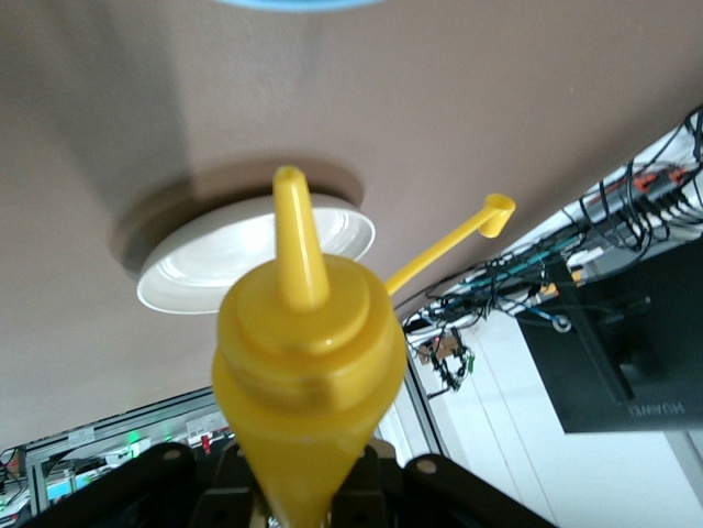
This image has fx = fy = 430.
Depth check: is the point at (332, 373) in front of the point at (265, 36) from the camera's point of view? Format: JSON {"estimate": true}
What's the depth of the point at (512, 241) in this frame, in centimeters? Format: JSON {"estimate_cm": 72.4}
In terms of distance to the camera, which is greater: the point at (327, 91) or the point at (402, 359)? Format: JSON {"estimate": "point at (327, 91)"}
